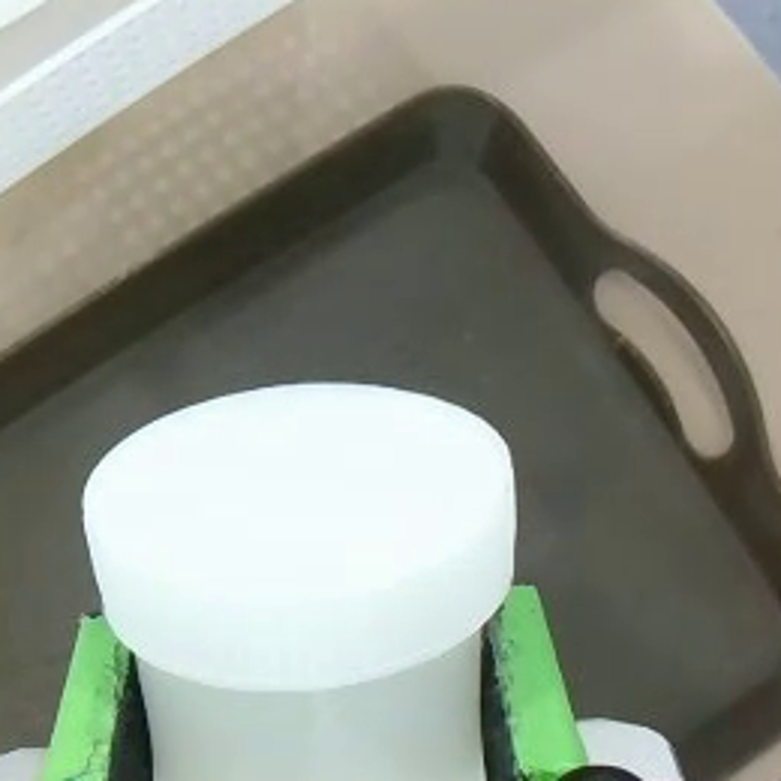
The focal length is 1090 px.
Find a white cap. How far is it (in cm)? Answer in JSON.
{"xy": [292, 539], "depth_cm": 11.9}
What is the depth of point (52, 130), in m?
0.441
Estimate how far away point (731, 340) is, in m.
0.383
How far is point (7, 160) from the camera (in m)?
0.439
